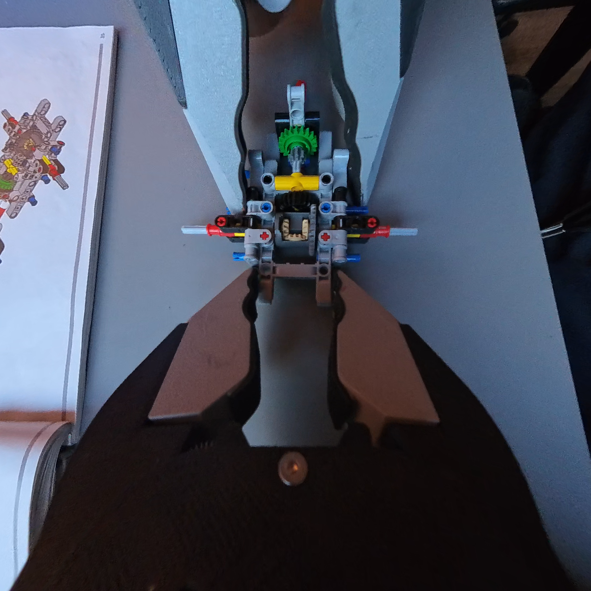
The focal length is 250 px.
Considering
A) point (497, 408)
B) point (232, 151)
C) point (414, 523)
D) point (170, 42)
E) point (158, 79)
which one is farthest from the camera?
point (158, 79)

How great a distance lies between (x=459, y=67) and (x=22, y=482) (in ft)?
1.16

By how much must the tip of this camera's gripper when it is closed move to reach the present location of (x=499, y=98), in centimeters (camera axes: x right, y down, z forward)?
(14.0, -12.0, 1.7)

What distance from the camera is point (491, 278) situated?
155mm

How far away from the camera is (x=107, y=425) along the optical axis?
0.06m

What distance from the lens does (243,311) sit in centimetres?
9.9

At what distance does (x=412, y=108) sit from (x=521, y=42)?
1.37 m

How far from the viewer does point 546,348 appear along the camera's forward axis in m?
0.15

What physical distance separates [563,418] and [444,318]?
86 mm

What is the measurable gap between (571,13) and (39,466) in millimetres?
613

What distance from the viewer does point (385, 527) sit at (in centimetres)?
4.2

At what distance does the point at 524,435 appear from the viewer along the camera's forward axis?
0.14 meters

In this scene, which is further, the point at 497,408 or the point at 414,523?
the point at 497,408

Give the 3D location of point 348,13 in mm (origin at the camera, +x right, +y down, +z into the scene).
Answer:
(20, -105, 92)

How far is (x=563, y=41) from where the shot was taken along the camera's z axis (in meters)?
0.30

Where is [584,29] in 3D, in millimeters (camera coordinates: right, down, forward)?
(326, -299, 279)

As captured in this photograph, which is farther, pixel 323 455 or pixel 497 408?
pixel 497 408

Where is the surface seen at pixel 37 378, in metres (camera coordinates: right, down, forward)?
(-0.149, 0.048, 0.143)

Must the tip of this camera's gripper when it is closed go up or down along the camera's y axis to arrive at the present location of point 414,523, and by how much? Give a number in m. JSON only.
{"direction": "down", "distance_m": 0.054}

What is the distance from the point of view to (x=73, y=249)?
6.00 inches

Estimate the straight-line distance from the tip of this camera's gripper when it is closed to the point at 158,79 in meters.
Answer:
0.17

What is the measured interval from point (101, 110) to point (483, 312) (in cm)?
27.9

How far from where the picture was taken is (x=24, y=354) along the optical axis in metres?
0.14

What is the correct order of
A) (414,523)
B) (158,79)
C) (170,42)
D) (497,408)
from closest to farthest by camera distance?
(414,523), (170,42), (497,408), (158,79)

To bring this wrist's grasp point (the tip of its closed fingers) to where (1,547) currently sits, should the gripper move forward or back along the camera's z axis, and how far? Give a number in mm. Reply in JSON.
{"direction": "back", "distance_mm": 33}

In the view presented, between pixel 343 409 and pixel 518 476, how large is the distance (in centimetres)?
3.9

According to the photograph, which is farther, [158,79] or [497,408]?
[158,79]
